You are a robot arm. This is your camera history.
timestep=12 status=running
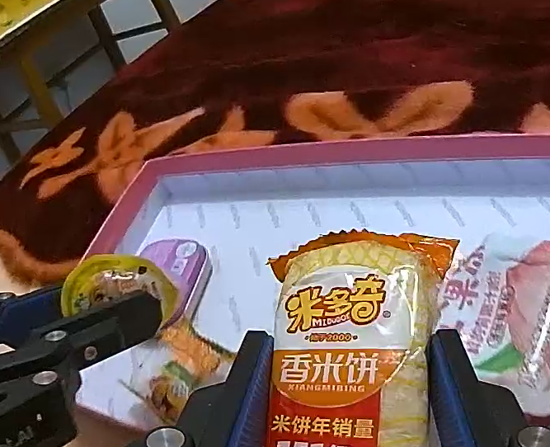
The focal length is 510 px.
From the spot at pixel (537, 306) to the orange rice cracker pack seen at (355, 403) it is 0.096 meters.
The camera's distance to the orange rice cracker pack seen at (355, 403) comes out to 0.103 meters.
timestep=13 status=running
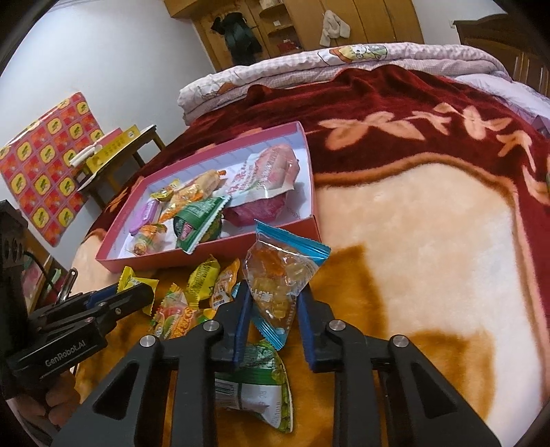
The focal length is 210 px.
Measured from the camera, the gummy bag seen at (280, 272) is 0.109 meters away.
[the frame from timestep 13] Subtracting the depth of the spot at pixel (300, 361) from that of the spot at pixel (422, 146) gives 0.086 meters.
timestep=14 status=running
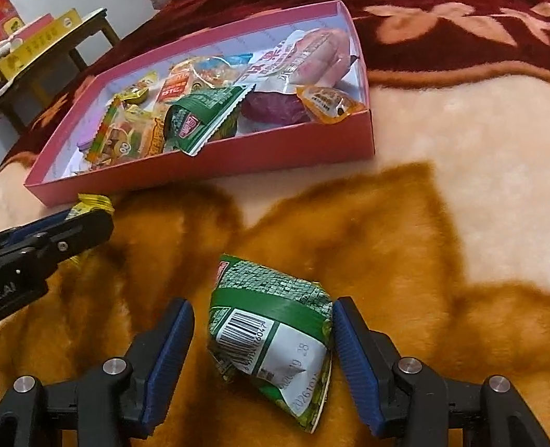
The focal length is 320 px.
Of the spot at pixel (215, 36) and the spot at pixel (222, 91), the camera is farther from the spot at pixel (215, 36).
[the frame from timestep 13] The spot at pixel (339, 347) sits 0.068 meters from the camera.
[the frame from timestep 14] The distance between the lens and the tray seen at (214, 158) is 0.169 meters.
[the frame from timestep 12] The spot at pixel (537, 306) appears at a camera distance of 0.161 meters.
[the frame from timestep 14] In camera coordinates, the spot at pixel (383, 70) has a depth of 0.207 meters.
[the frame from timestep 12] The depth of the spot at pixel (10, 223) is 0.446 meters.
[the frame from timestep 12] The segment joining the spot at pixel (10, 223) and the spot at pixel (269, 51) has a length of 0.324 meters.
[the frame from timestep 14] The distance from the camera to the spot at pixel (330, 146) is 0.158 meters.
